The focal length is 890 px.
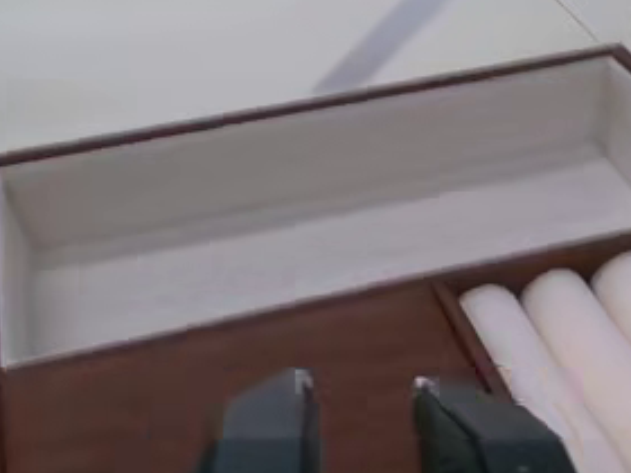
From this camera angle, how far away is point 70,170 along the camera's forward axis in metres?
0.189

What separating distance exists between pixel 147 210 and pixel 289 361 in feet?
0.239

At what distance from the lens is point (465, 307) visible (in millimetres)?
152

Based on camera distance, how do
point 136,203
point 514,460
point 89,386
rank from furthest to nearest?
point 136,203 > point 89,386 > point 514,460

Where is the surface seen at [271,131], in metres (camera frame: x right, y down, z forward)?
(-0.010, -0.022, 0.197)

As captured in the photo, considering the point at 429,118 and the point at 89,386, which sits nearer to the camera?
the point at 89,386

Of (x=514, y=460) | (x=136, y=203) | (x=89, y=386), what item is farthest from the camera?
(x=136, y=203)

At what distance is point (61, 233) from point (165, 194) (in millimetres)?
25

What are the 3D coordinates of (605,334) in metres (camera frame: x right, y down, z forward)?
(0.048, 0.017, 0.147)

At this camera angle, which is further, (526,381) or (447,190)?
(447,190)

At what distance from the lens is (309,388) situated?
10.0cm

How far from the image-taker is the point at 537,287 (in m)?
0.156

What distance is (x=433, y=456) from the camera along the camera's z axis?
8.6 cm

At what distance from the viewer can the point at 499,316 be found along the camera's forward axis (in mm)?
150

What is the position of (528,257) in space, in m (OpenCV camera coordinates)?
(0.038, 0.004, 0.158)

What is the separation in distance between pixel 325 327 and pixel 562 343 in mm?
39

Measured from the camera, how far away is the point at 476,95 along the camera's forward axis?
0.680 feet

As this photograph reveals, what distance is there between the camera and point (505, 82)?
208 mm

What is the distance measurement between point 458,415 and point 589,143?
0.157 m

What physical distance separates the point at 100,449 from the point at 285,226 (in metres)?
0.091

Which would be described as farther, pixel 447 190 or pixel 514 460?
pixel 447 190

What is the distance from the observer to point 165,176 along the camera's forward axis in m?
0.195

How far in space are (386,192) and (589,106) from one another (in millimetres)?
53
